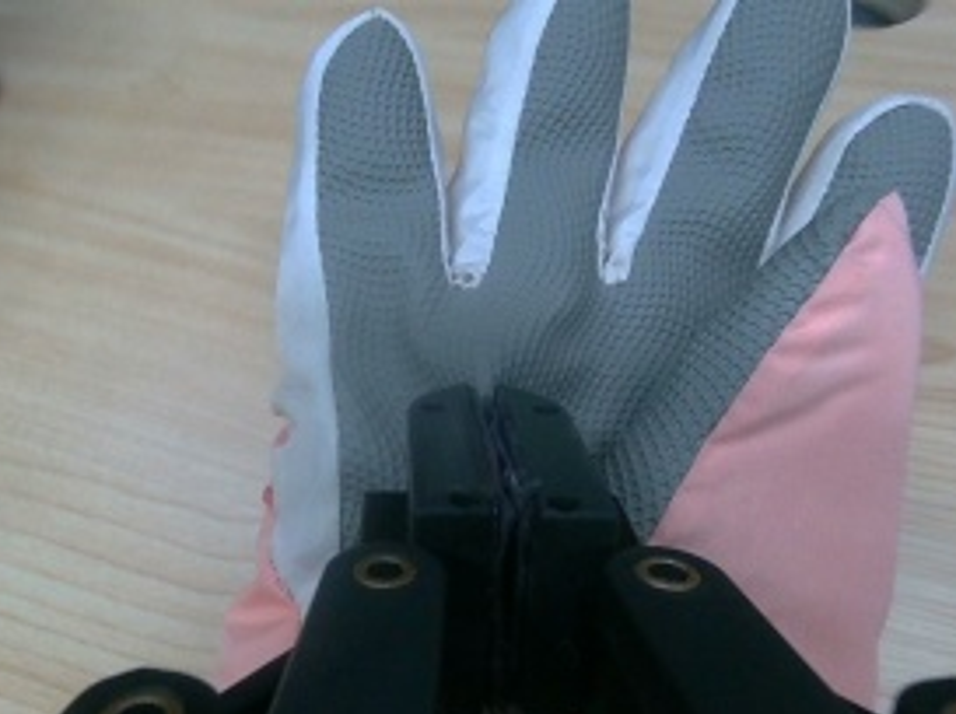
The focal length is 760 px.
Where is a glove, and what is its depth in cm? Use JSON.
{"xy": [646, 285], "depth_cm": 13.1}
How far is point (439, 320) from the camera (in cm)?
12.9
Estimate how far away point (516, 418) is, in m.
0.10
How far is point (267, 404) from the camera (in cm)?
20.8
